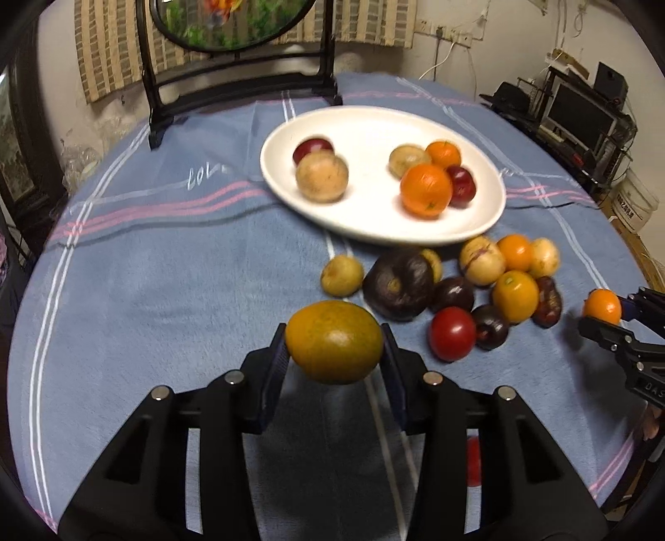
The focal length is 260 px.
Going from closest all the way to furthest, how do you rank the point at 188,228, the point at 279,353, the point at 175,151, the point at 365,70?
the point at 279,353 → the point at 188,228 → the point at 175,151 → the point at 365,70

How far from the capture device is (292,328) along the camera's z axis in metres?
0.10

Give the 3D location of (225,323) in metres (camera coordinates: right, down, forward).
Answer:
(-0.071, 0.040, 0.155)

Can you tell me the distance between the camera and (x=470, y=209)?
8.85 inches

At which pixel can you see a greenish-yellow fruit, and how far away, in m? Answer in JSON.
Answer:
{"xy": [333, 341], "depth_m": 0.091}

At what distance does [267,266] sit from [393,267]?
9.1cm

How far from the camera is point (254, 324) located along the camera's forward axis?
0.16 m

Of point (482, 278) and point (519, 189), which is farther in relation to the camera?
point (519, 189)

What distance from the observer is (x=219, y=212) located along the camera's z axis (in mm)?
219

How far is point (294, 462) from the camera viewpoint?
4.19 inches

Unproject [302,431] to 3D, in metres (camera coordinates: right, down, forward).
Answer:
(-0.016, 0.092, 0.118)

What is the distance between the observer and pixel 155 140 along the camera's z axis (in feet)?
1.05

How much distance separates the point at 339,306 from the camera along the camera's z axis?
10.3 cm

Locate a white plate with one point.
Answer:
[374,224]

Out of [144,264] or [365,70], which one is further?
[365,70]

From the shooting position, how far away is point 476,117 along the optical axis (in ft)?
1.34

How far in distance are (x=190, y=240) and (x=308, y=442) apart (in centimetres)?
18.1

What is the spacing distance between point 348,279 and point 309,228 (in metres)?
0.06

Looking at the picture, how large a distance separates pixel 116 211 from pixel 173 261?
13.7 centimetres
